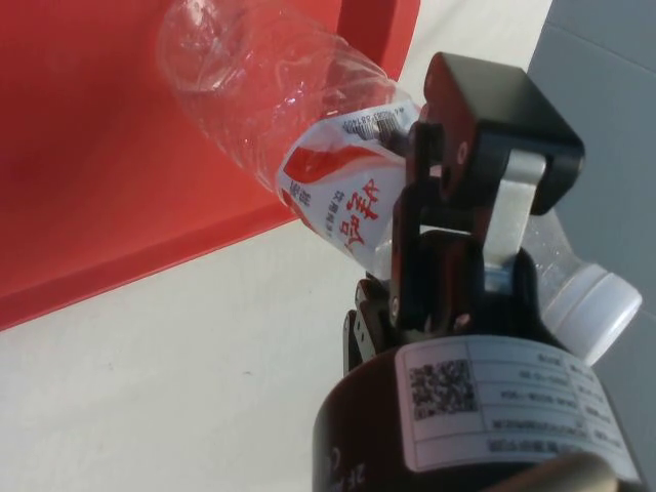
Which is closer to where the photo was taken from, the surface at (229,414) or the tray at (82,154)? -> tray at (82,154)
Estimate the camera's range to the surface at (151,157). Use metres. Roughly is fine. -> 0.34
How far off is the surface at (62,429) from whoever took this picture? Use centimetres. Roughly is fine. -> 43
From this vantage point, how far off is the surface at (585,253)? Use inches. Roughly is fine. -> 47
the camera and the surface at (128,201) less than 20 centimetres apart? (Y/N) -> N
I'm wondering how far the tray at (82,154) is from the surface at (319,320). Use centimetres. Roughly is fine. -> 32
